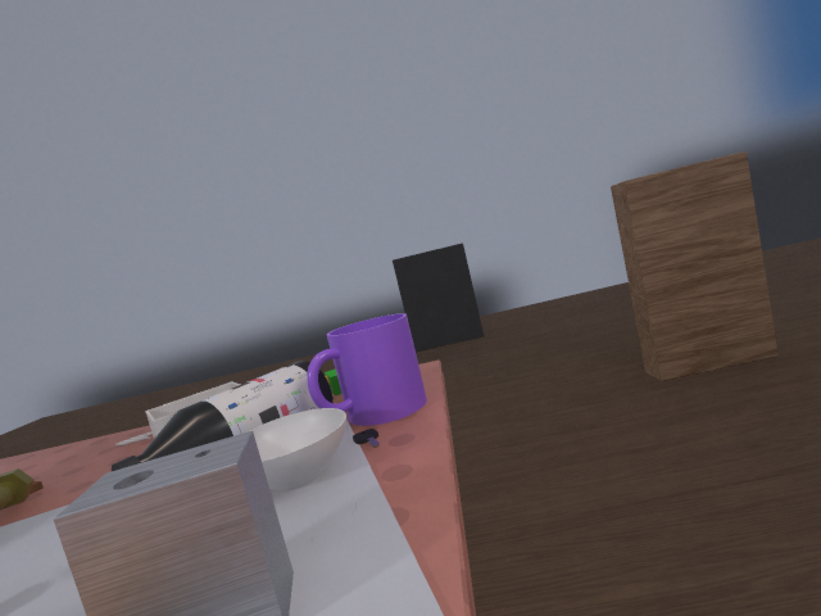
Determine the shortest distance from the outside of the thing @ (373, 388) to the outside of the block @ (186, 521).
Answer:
17.9 centimetres
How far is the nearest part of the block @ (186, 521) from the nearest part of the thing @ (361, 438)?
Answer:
13.9 centimetres
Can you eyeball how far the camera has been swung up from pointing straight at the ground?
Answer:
84°
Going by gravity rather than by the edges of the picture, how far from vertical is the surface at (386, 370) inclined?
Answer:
0°
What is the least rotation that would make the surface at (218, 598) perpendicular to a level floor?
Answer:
0°
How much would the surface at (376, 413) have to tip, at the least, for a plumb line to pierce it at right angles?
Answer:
90°
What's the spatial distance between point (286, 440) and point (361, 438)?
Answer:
6.3 centimetres
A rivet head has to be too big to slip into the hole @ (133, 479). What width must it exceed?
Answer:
1.6 centimetres
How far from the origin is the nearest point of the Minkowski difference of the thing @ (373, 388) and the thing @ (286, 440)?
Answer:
2.0 centimetres
